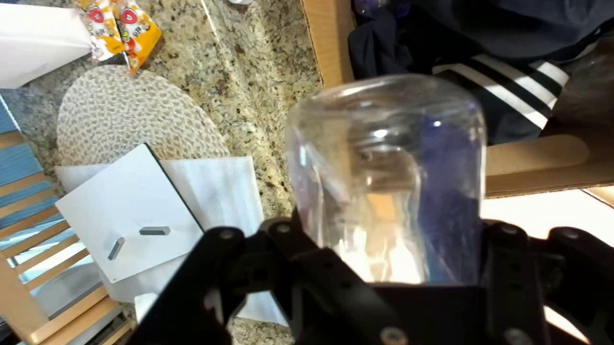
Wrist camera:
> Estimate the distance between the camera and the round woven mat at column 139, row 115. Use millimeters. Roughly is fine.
The camera is 573 mm from the round woven mat at column 139, row 115.
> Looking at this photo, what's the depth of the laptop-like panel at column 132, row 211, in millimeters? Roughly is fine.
Around 645 mm.
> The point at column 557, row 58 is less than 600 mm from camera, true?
Yes.
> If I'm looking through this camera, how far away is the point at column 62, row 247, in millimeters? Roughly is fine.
Close to 909 mm.
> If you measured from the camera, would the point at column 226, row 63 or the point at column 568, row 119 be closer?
It's the point at column 568, row 119.
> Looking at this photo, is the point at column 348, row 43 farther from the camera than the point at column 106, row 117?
No.
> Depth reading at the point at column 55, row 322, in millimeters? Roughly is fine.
The depth is 857 mm.
